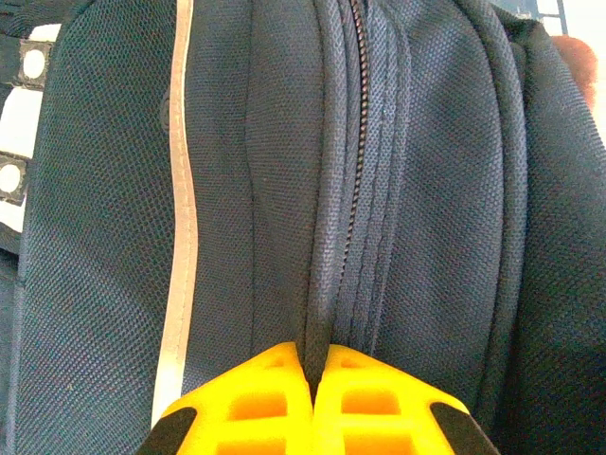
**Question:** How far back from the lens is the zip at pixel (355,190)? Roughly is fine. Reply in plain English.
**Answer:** The estimated depth of the zip at pixel (355,190) from the camera is 8 centimeters.

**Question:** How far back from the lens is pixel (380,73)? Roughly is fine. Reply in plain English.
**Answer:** The estimated depth of pixel (380,73) from the camera is 8 centimeters.

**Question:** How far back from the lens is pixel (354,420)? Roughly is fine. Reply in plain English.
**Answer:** The estimated depth of pixel (354,420) from the camera is 6 centimeters.

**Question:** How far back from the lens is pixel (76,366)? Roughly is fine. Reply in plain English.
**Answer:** The estimated depth of pixel (76,366) from the camera is 12 centimeters.

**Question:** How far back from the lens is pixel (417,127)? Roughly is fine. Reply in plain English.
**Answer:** The estimated depth of pixel (417,127) from the camera is 9 centimeters.

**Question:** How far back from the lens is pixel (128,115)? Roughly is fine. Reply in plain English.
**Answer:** The estimated depth of pixel (128,115) from the camera is 12 centimeters.

